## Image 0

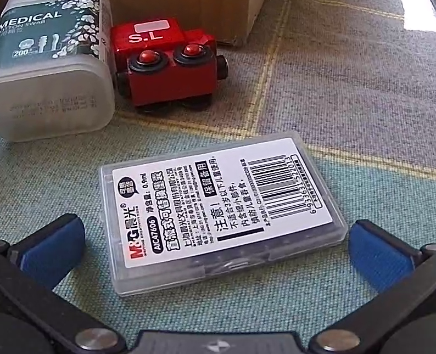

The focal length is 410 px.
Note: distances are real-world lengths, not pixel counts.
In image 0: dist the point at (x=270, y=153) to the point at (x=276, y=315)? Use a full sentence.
The point at (x=270, y=153) and the point at (x=276, y=315) are 68 millimetres apart.

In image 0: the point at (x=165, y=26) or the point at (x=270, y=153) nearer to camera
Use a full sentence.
Out of the point at (x=165, y=26) and the point at (x=270, y=153), closest to the camera is the point at (x=270, y=153).

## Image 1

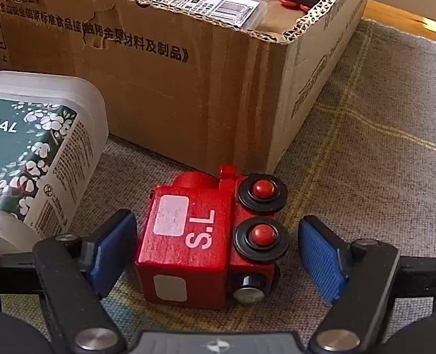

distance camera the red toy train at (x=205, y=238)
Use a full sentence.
The camera is separated from the red toy train at (x=205, y=238) by 132 millimetres.

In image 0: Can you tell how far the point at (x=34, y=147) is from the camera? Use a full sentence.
The point at (x=34, y=147) sits 184 millimetres from the camera.

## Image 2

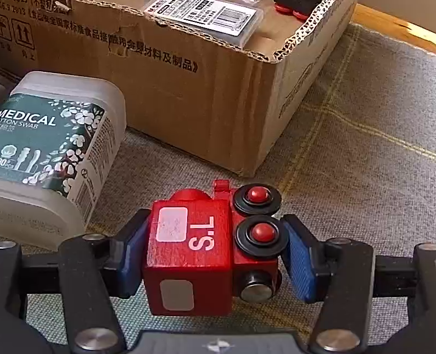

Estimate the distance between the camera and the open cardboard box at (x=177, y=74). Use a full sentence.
From the viewpoint of this photo, the open cardboard box at (x=177, y=74) is 193 millimetres away.

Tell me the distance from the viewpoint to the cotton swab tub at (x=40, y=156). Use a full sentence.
The cotton swab tub at (x=40, y=156) sits 169 millimetres from the camera.

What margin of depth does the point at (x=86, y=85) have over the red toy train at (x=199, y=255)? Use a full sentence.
The point at (x=86, y=85) is farther from the camera than the red toy train at (x=199, y=255) by 83 millimetres.

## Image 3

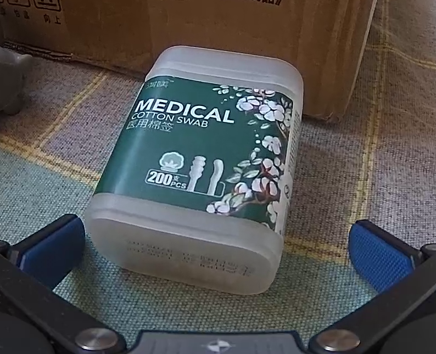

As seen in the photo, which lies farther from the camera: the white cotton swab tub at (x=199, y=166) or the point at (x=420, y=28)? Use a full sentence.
Of the white cotton swab tub at (x=199, y=166) and the point at (x=420, y=28), the more distant from the viewpoint is the point at (x=420, y=28).

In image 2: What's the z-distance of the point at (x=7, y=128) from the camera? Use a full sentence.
The point at (x=7, y=128) has a depth from the camera of 177 millimetres.

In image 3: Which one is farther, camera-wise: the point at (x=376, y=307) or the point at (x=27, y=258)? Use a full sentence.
As for the point at (x=376, y=307) and the point at (x=27, y=258), the farther away is the point at (x=27, y=258).

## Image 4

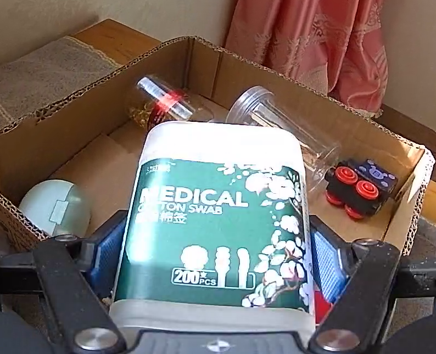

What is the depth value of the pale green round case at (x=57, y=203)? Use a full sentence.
From where the picture was taken, the pale green round case at (x=57, y=203) is about 263 millimetres away.

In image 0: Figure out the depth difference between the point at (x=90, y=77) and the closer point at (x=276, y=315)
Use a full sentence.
The point at (x=90, y=77) is farther from the camera than the point at (x=276, y=315) by 26 millimetres.

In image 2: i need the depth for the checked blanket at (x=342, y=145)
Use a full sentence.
The checked blanket at (x=342, y=145) has a depth from the camera of 255 millimetres.

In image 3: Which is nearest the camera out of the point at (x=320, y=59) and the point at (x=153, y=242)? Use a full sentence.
For the point at (x=320, y=59) versus the point at (x=153, y=242), closer to the camera is the point at (x=153, y=242).

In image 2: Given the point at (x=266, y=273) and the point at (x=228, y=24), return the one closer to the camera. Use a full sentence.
Of the point at (x=228, y=24) and the point at (x=266, y=273), the one nearer the lens is the point at (x=266, y=273).

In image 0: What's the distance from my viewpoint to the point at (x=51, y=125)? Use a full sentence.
The camera sees the point at (x=51, y=125) at a depth of 179 millimetres.

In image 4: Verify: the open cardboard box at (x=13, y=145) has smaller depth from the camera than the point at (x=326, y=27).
yes

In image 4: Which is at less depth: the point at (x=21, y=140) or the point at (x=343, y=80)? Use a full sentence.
Of the point at (x=21, y=140) and the point at (x=343, y=80), the shallower in depth is the point at (x=21, y=140).

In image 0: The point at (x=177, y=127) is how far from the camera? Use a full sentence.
From the lens, the point at (x=177, y=127) is about 194 millimetres away.

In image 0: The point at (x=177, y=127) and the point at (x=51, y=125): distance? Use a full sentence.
Between the point at (x=177, y=127) and the point at (x=51, y=125), the distance is 60 millimetres.

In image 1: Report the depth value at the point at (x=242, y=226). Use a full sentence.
From where the picture was taken, the point at (x=242, y=226) is about 133 millimetres away.

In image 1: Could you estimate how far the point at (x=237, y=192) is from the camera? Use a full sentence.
The distance from the camera to the point at (x=237, y=192) is 142 millimetres.

